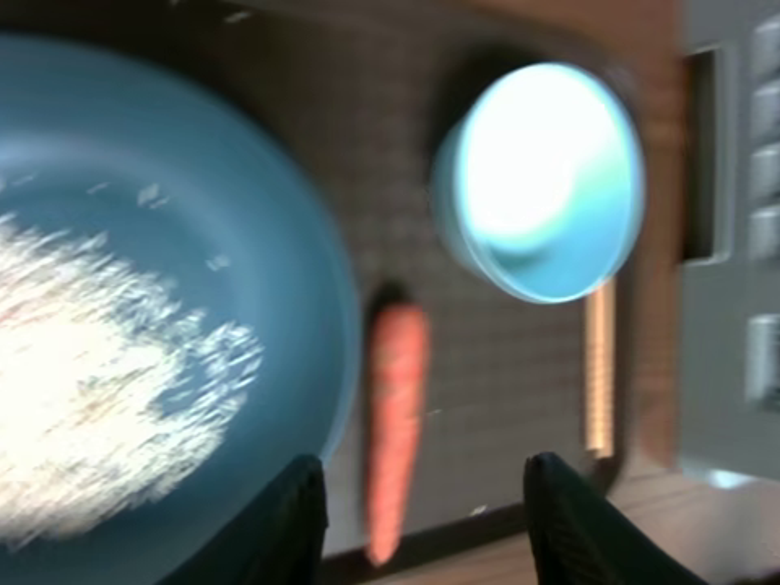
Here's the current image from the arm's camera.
(1) Robot, how far forward along the tool axis is the bowl at pixel <540, 156> from your fingertips (millimetres)? Digits only.
Solution: 241
(2) What advance is still needed to bring the fingertips level with the rice at pixel <73, 387> (millimetres)? Digits only.
Solution: 99
(3) Estimate how much forward motion is left before the fingertips come level with the carrot at pixel <398, 342>. Use millimetres. Digits only.
Solution: 149
